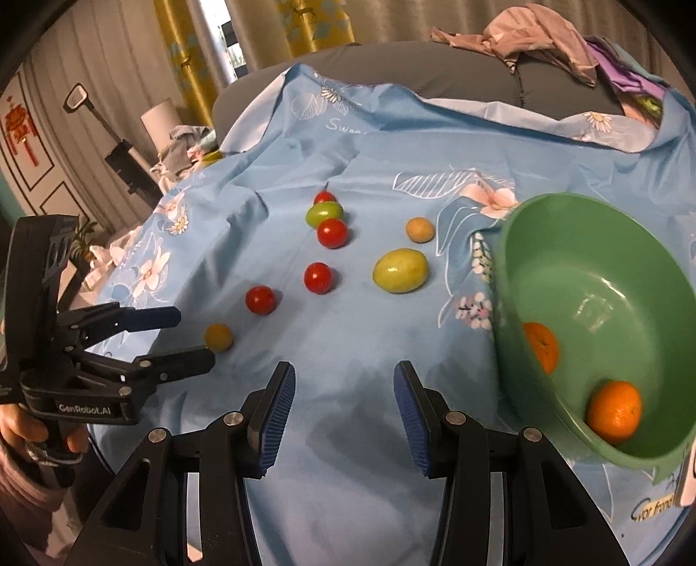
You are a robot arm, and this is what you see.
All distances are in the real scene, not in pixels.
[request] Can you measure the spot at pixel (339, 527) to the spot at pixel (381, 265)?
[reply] The estimated distance from the spot at pixel (381, 265) to the spot at pixel (339, 527) is 7.6in.
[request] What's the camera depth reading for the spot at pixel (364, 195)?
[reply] The camera is separated from the spot at pixel (364, 195) by 11.8in.
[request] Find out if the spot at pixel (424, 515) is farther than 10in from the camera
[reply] Nope
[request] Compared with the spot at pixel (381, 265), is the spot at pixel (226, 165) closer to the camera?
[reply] Nope
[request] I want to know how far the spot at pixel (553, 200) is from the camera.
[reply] The image puts the spot at pixel (553, 200) at a depth of 6.0in.
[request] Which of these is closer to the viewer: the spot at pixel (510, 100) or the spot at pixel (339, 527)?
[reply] Comparing the spot at pixel (510, 100) and the spot at pixel (339, 527), the smaller distance from the camera belongs to the spot at pixel (339, 527).
